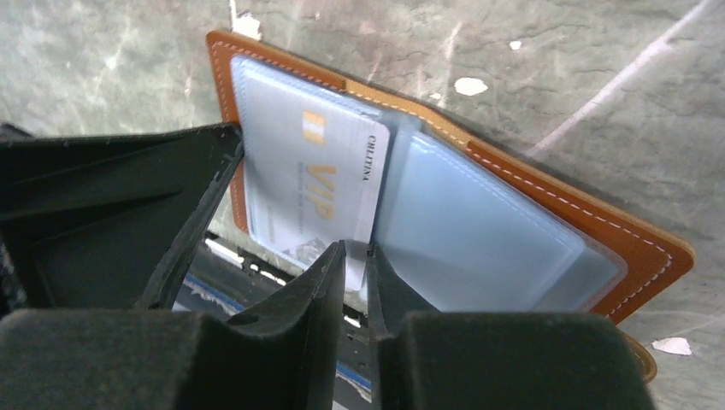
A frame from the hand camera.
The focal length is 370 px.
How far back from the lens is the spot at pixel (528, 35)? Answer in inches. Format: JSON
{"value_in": 3.5}
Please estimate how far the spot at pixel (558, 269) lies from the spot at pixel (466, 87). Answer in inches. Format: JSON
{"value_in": 2.4}
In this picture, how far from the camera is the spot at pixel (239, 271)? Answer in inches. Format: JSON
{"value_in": 9.4}
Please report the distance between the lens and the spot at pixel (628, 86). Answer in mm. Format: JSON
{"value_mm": 85}
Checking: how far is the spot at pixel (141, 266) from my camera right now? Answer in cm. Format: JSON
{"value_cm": 11.3}
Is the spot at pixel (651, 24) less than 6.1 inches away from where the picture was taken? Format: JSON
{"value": true}
